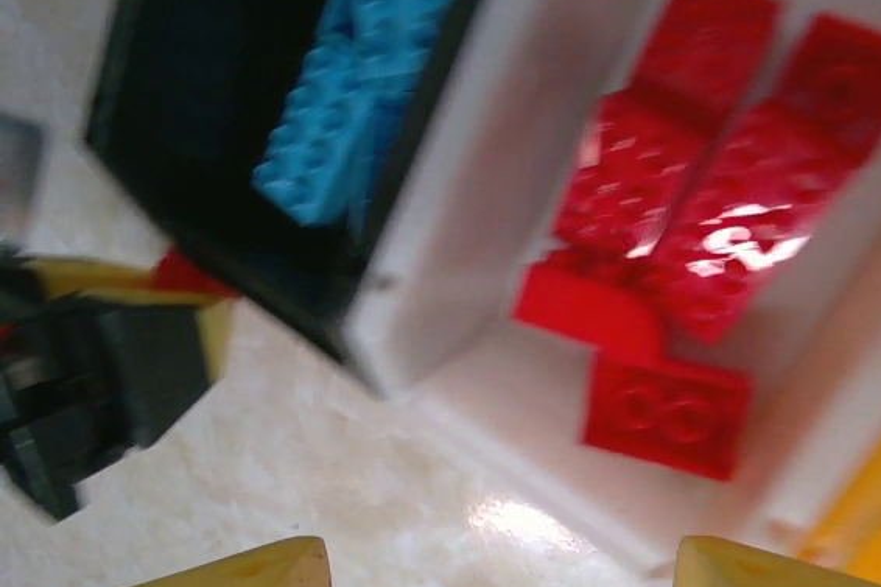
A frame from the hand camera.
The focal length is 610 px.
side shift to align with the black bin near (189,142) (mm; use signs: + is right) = -117
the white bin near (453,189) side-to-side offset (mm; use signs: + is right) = -12
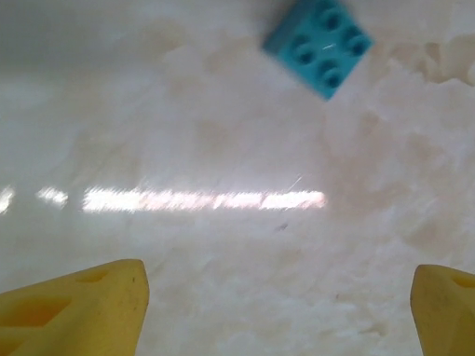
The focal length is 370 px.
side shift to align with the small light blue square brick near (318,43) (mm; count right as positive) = +15
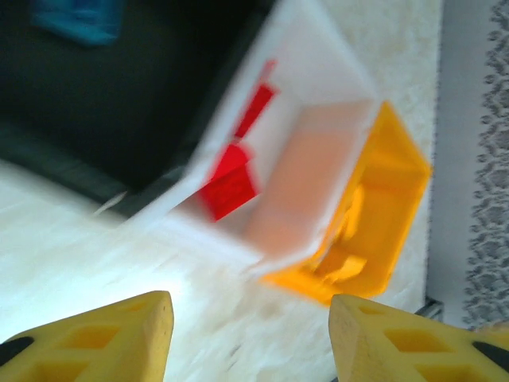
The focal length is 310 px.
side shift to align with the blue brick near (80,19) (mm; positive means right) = -95
